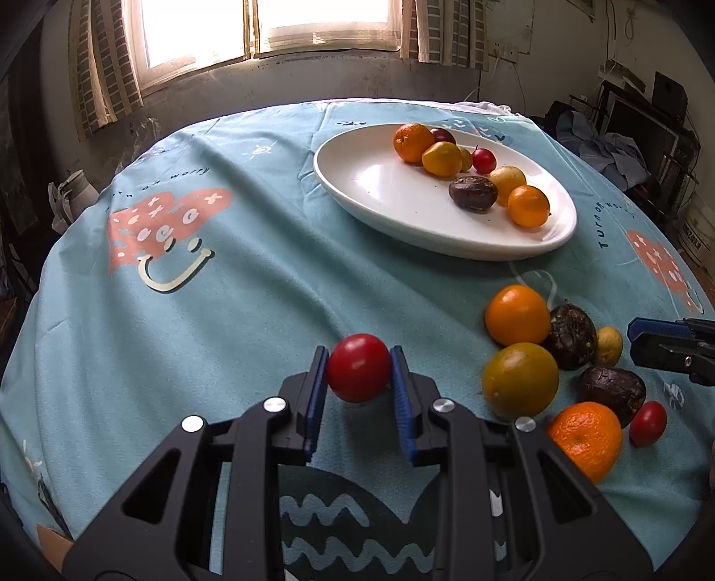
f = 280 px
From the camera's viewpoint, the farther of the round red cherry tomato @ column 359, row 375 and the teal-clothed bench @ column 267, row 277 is the teal-clothed bench.
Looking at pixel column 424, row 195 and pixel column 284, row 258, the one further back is pixel column 424, row 195.
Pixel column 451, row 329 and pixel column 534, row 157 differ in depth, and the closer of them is pixel column 451, row 329.
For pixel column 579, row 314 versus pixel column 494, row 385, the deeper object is pixel column 579, row 314.
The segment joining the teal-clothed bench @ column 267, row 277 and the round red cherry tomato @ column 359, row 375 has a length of 9.6cm.
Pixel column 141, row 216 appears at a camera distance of 22.3cm.
